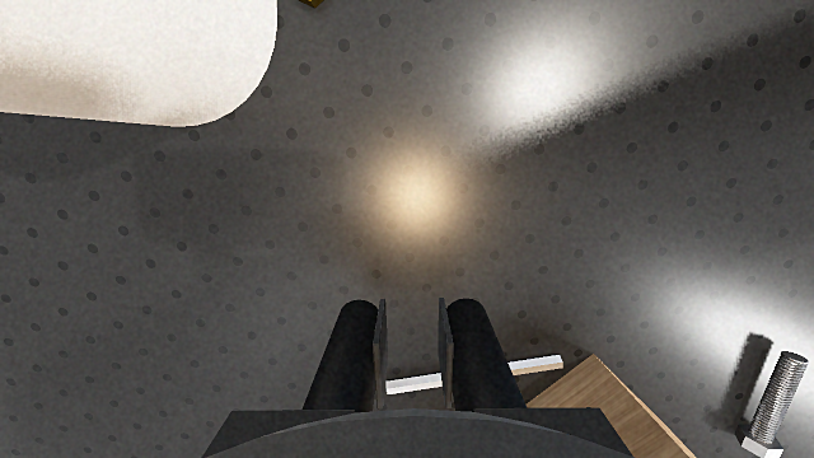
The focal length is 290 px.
### how far left right up down to get on the driver bit
In millimeters, please.
right by 11 / down by 41

### Which is nearer the gripper, the bolt or point 394,304?
point 394,304

### How far is point 400,266 from the end effector fingertips? In millimeters, please. Digits only.
27

### fingertips—point 552,232 distance? In millimeters, please. Digits only.
67

### In gripper-forward terms, how far away is the driver bit from the tips? In millimeters, please. Digits only.
19

